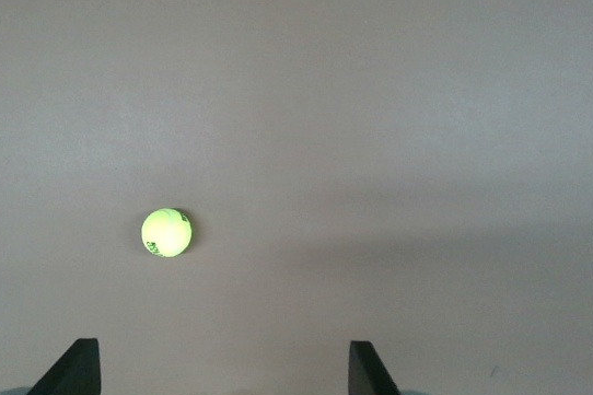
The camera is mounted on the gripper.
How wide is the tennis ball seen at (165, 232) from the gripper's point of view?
6.8 centimetres
